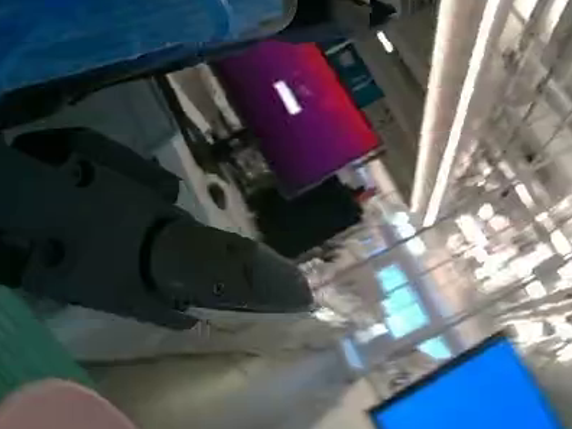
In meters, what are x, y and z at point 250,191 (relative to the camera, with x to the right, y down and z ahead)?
(-0.114, -0.077, 1.853)

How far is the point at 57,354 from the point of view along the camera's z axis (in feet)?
1.648

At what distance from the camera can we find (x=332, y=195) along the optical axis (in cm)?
184.0

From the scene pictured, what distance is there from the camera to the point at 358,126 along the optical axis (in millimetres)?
1665

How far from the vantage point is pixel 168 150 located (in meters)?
1.154

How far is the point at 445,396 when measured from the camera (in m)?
1.110

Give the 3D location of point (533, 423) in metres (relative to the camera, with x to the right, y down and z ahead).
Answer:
(0.478, 0.403, 1.099)

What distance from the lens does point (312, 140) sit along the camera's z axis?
1.659 m

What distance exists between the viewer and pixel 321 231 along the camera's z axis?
182.4 centimetres

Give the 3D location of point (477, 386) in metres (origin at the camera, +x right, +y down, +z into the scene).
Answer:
(0.373, 0.334, 1.111)

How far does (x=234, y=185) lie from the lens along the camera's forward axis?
1766 millimetres

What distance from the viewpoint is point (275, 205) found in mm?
1841
